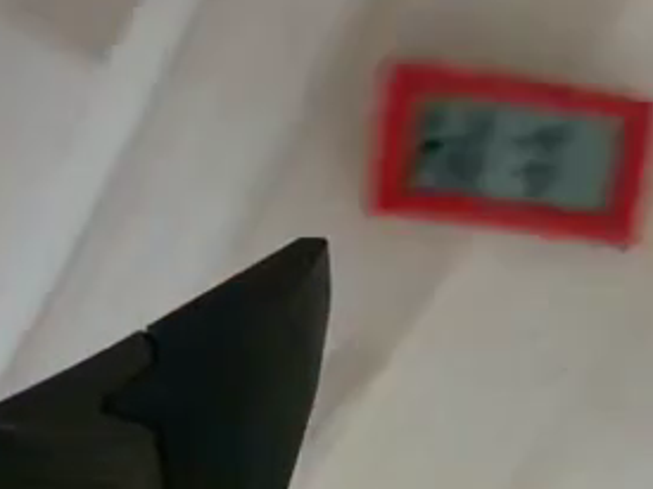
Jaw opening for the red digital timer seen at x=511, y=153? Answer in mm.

33 mm

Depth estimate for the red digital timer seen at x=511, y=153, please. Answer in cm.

17.1 cm

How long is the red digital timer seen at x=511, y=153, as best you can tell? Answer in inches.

2.4 in

